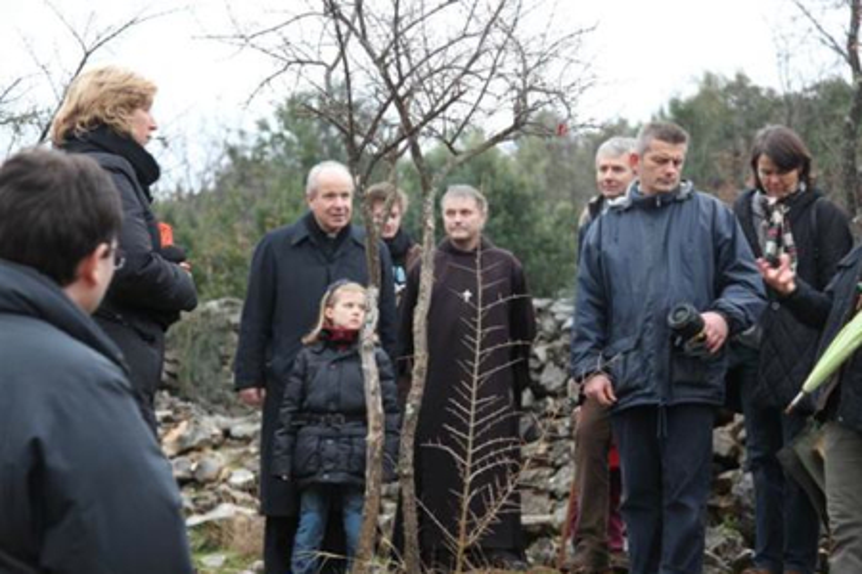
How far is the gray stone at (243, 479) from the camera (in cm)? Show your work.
Opposite edges: (227, 478), (256, 478)
Real size ≈ 22.6 cm
Apparent size = 256 - 227 = 29 px
Focal length ≈ 1490 px
Depth = focal length × real size / apparent size = 1490 × 22.6 / 29 = 1161.2 cm
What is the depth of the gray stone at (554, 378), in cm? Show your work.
Opposite edges: (541, 371), (565, 385)
Real size ≈ 21.1 cm
Apparent size = √((565 - 541)² + (385 - 371)²) = 28 px
Depth = focal length × real size / apparent size = 1490 × 21.1 / 28 = 1122.8 cm
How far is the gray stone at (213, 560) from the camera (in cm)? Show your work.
Opposite edges: (200, 559), (226, 559)
Real size ≈ 16.6 cm
Apparent size = 226 - 200 = 26 px
Depth = focal length × real size / apparent size = 1490 × 16.6 / 26 = 951.3 cm
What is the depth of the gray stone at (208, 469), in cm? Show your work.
Opposite edges: (194, 468), (224, 468)
Real size ≈ 23.4 cm
Apparent size = 224 - 194 = 30 px
Depth = focal length × real size / apparent size = 1490 × 23.4 / 30 = 1162.2 cm
